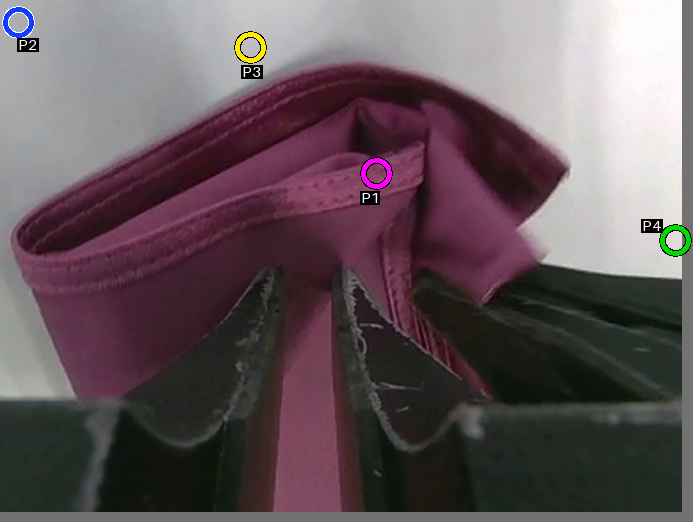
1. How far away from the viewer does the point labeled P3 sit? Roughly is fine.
147 mm.
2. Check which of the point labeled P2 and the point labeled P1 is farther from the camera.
The point labeled P1.
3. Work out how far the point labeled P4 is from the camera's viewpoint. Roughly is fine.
281 mm.
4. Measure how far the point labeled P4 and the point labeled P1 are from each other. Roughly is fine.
180 mm.
